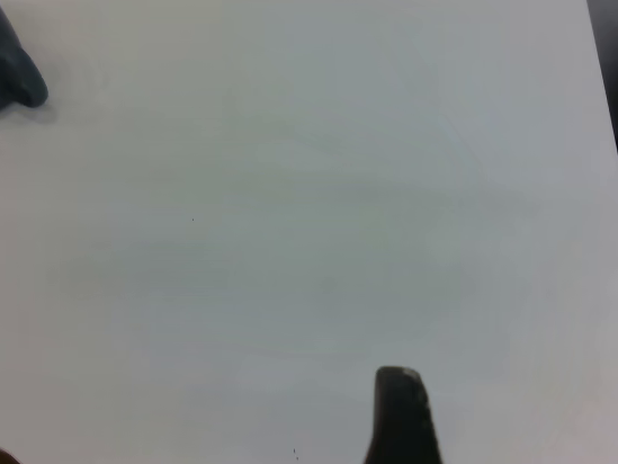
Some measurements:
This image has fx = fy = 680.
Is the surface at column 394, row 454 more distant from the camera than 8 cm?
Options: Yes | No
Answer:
Yes
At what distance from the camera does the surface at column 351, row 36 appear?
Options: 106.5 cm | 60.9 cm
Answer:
60.9 cm
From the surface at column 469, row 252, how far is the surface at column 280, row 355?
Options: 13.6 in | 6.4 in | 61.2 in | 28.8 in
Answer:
6.4 in
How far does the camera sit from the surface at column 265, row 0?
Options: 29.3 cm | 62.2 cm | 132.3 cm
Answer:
62.2 cm
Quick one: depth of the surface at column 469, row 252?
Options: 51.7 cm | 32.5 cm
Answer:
51.7 cm
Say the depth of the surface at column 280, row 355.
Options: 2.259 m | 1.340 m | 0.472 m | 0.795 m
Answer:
0.472 m
